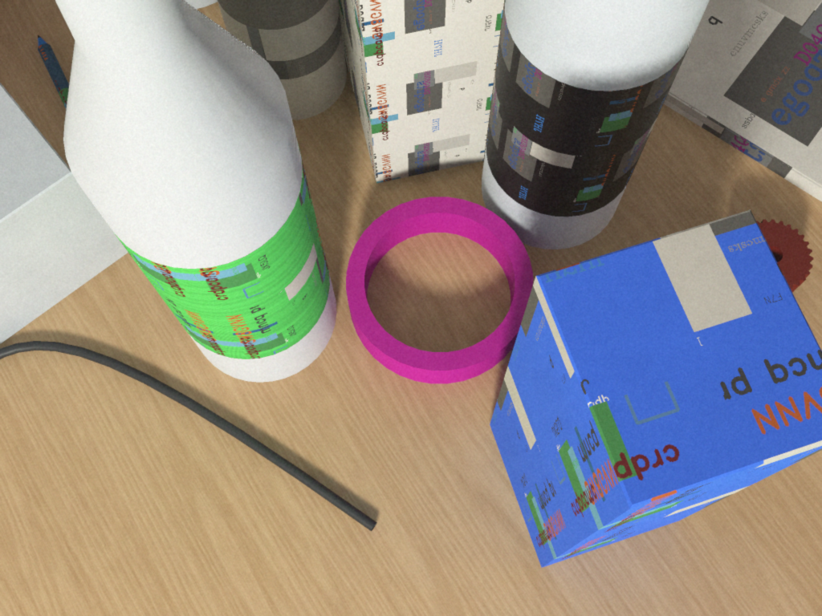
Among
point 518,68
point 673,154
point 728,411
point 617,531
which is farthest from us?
point 673,154

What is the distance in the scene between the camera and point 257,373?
0.456 meters

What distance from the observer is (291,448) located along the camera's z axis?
459 mm

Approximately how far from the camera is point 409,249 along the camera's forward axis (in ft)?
1.628

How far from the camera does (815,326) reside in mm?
479

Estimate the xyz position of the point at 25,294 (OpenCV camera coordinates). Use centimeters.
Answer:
(-19.3, -0.7, 46.1)

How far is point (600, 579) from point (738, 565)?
0.218 feet

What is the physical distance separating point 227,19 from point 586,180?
195 millimetres

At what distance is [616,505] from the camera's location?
266 millimetres

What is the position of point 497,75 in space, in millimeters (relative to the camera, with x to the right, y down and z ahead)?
(38, -102, 405)

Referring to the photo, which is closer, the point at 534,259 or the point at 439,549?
the point at 439,549

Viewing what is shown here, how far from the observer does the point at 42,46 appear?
1.754 ft

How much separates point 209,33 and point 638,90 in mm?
171

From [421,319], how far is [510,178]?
88mm

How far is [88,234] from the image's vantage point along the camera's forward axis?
1.506 feet

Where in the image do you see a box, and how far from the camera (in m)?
[655, 387], 0.264 m

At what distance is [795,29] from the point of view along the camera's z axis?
1.739 feet

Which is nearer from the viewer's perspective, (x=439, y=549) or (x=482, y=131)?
(x=439, y=549)
